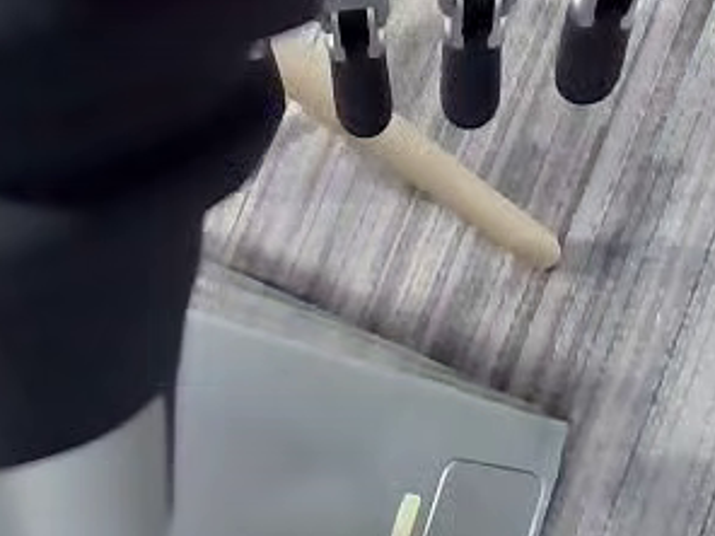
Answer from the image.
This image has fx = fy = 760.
the depth at the surface at column 148, row 498?
Roughly 7.7 cm from the viewpoint.
the depth at the surface at column 114, row 20?
Roughly 5.0 cm from the viewpoint.
the depth at the surface at column 49, row 97?
Roughly 5.0 cm from the viewpoint.
